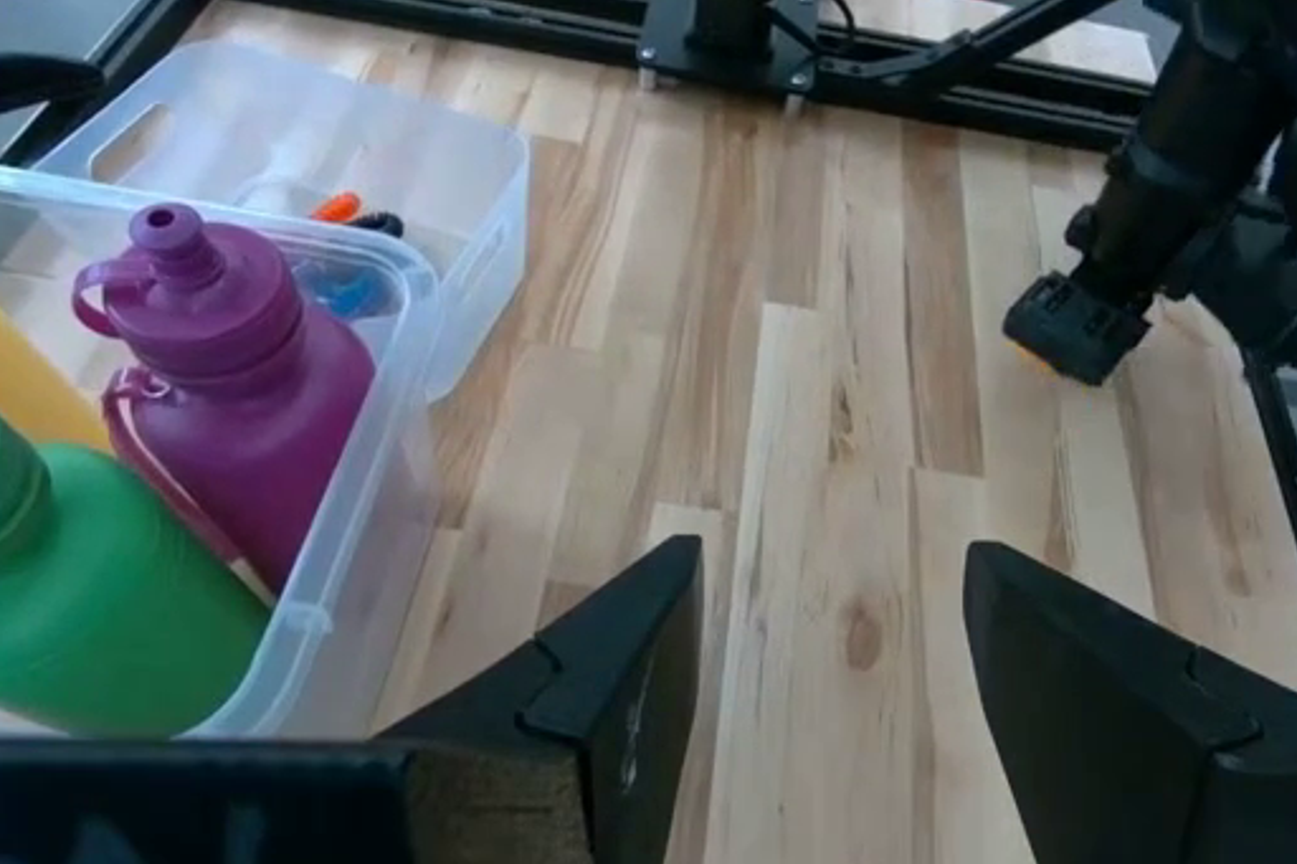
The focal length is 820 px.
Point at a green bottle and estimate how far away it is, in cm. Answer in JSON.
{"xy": [107, 624], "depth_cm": 23.2}
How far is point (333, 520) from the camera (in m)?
0.23
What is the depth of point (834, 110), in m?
0.61
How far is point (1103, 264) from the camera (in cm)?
41.8
